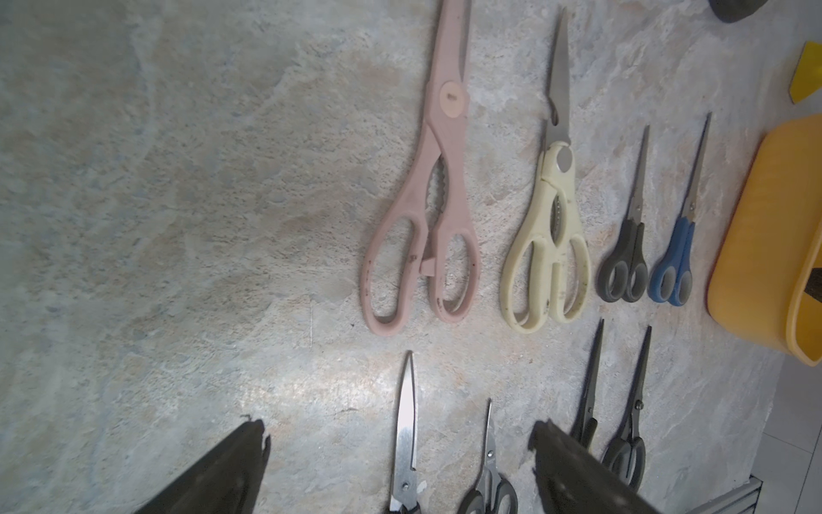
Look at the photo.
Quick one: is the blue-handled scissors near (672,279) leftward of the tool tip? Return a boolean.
False
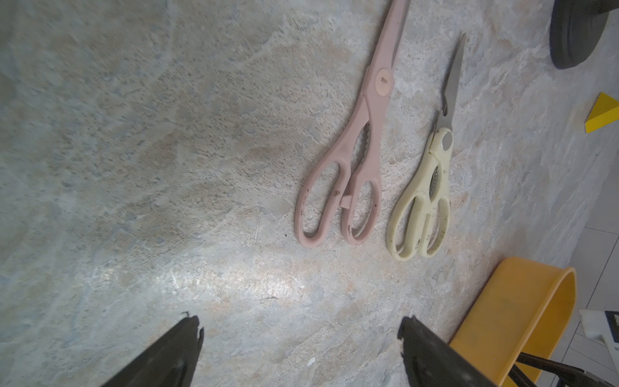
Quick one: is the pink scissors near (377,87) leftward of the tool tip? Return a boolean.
False
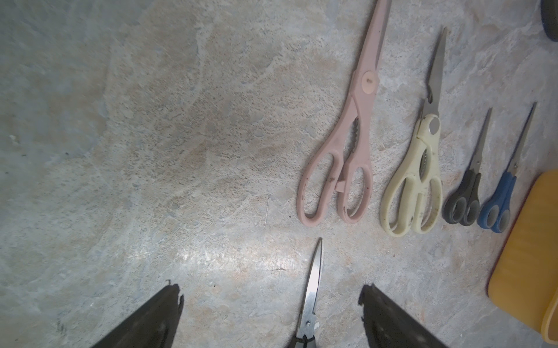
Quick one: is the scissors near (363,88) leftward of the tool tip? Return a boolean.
False
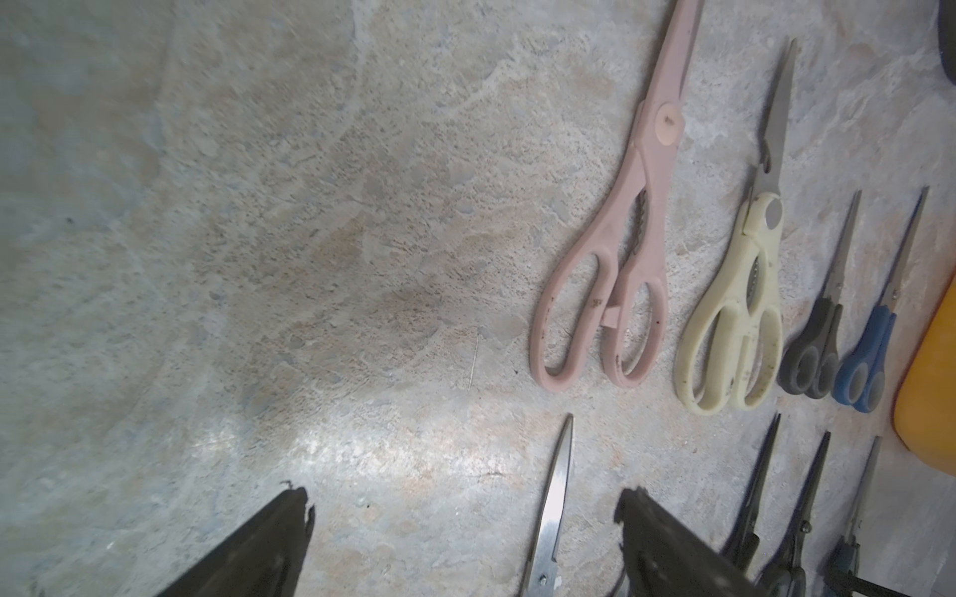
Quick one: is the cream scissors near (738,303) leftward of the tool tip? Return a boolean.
False
